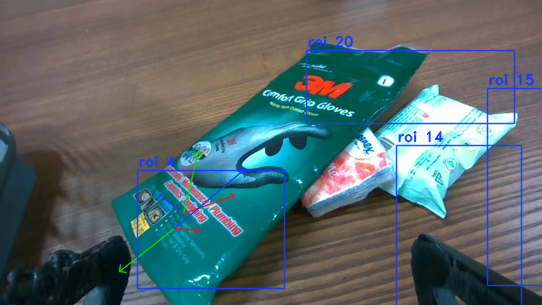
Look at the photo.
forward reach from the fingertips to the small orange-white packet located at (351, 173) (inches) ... 4
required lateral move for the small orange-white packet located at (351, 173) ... right
